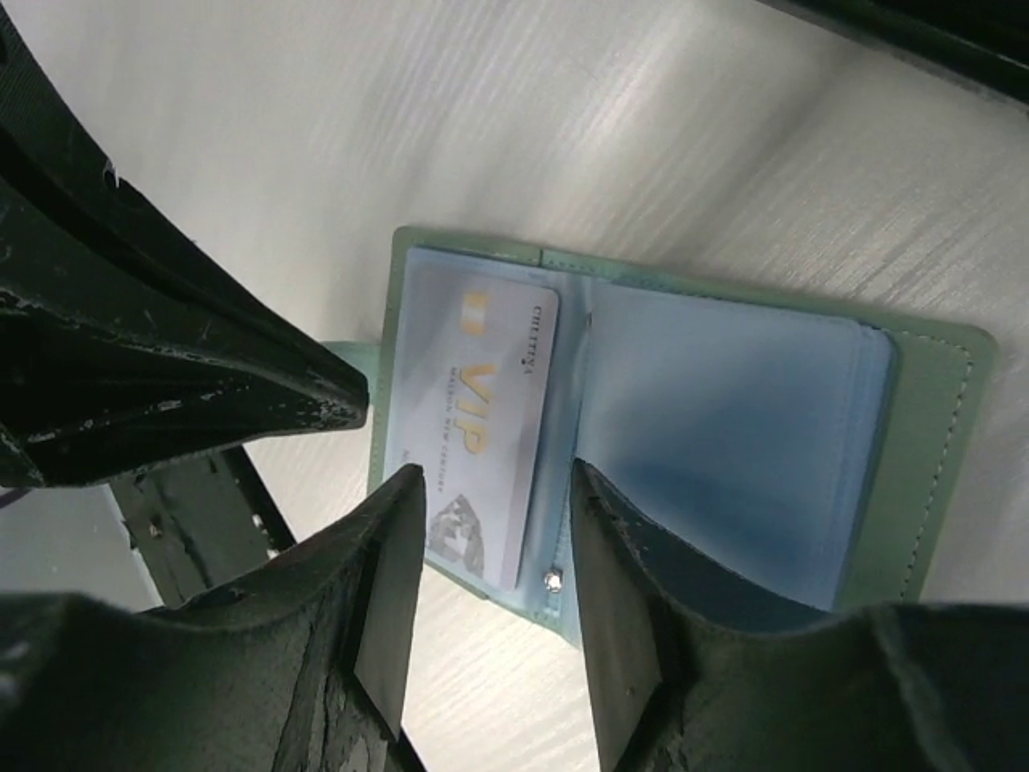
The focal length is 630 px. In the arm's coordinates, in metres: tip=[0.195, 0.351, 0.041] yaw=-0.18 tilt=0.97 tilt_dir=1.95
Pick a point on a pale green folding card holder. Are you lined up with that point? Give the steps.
Pale green folding card holder: pixel (941, 357)
Where the gripper would land if it went straight down: (549, 462)
Offset right in the image ≈ 0.084 m
Offset up in the image ≈ 0.030 m
Image right, in the arm's axes = (cos(yaw), sin(yaw)) = (cos(-0.18), sin(-0.18)) = (0.984, -0.179)
Image up, in the arm's axes = (-sin(yaw), cos(yaw)) = (0.179, 0.984)
Move = offset right × image right + offset up × image up = 0.084 × (0.984, -0.179) + 0.030 × (0.179, 0.984) = (0.088, 0.014) m
Target = tip + move = (0.195, 0.351) + (0.088, 0.014) = (0.283, 0.365) m
Length of the move = √(0.088² + 0.014²) = 0.089 m
Lined up (within 0.02 m)? 0.089 ≥ 0.02, so no
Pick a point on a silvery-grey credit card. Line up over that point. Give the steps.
Silvery-grey credit card: pixel (473, 333)
Where the gripper would land if it went straight down: (549, 462)
Offset right in the image ≈ -0.028 m
Offset up in the image ≈ 0.033 m
Image right, in the arm's axes = (cos(yaw), sin(yaw)) = (cos(-0.18), sin(-0.18)) = (0.984, -0.179)
Image up, in the arm's axes = (-sin(yaw), cos(yaw)) = (0.179, 0.984)
Move = offset right × image right + offset up × image up = -0.028 × (0.984, -0.179) + 0.033 × (0.179, 0.984) = (-0.022, 0.037) m
Target = tip + move = (0.195, 0.351) + (-0.022, 0.037) = (0.173, 0.388) m
Length of the move = √((-0.022)² + 0.037²) = 0.043 m
Lined up before the move (within 0.02 m)? 0.043 ≥ 0.02, so no
